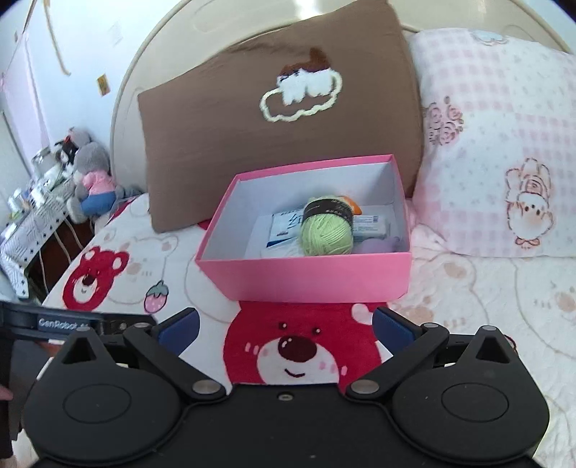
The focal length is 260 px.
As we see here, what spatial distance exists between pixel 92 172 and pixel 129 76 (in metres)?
0.530

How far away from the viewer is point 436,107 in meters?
0.329

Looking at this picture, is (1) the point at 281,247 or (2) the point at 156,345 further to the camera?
(1) the point at 281,247

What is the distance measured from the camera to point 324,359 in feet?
1.064

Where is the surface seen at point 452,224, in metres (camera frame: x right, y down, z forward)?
(0.252, -0.037, 0.346)

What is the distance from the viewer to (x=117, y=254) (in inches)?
24.24

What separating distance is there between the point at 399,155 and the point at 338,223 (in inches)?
6.81

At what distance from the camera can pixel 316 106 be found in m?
0.388

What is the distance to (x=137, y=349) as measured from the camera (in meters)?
0.069

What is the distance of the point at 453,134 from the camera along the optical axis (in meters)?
0.324

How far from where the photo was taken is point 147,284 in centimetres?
51.7

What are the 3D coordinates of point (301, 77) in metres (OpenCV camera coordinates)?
(0.026, -0.283, 0.376)

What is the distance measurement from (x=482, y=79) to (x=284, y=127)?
351mm

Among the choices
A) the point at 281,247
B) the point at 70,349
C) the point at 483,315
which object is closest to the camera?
the point at 70,349

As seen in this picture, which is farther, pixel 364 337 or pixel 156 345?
pixel 364 337

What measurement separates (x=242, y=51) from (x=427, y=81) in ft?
1.176

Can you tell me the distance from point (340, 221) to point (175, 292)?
33.6 centimetres

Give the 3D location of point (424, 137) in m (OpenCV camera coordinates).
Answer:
(0.233, -0.185, 0.376)

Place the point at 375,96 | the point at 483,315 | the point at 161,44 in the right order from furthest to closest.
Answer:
the point at 161,44 > the point at 375,96 > the point at 483,315

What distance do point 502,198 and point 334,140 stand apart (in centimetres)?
28.7

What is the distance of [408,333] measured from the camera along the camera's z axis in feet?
0.304

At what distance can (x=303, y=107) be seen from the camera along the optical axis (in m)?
0.398

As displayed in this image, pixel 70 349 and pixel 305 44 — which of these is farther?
pixel 305 44
